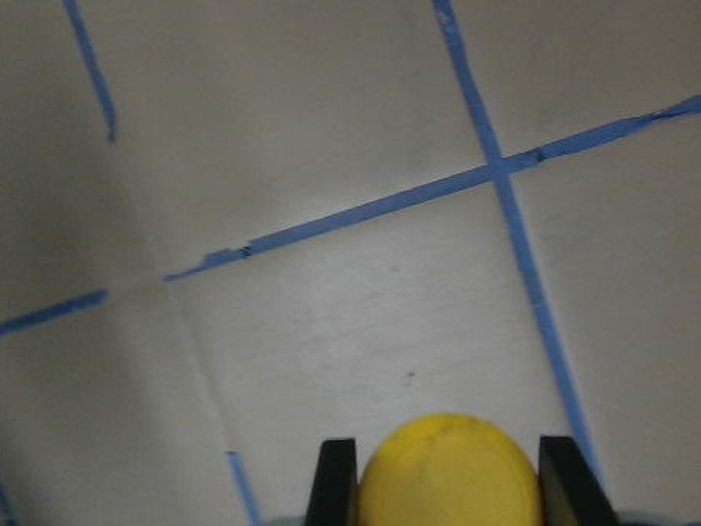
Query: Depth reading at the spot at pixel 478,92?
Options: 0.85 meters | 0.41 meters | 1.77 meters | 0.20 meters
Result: 0.41 meters
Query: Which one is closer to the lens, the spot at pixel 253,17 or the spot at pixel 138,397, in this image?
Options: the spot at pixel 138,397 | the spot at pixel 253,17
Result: the spot at pixel 253,17
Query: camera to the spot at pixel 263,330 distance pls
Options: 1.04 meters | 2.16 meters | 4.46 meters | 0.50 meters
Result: 0.50 meters
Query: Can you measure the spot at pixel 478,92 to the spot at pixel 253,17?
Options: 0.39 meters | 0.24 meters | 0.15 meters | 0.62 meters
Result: 0.15 meters
